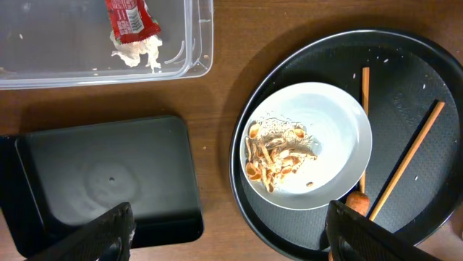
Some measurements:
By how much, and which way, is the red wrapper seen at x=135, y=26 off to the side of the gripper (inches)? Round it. left: 4in
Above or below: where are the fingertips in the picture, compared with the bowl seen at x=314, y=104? below
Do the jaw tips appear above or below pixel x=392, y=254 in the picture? above
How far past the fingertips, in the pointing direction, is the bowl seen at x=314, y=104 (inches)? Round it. 9in
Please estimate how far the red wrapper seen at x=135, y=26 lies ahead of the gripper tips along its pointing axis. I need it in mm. 222mm
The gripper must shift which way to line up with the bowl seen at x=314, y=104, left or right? right
